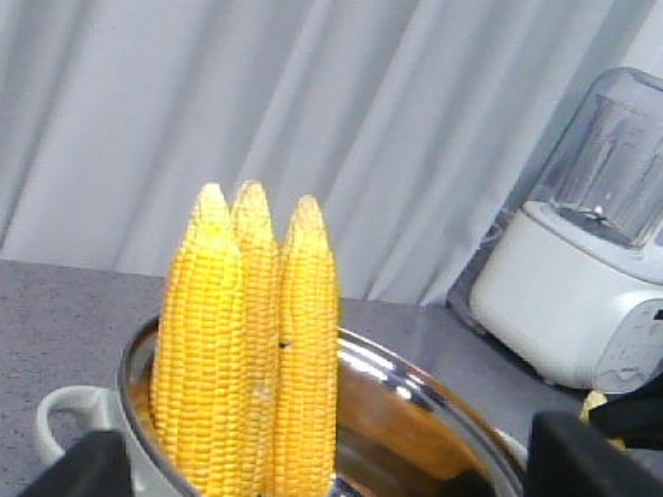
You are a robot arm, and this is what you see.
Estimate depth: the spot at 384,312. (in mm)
1016 mm
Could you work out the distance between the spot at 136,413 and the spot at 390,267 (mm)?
656 mm
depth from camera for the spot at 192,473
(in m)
0.408 m
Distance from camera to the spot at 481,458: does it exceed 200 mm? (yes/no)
yes
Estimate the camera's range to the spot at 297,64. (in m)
0.792 m
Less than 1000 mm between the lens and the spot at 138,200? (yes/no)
yes
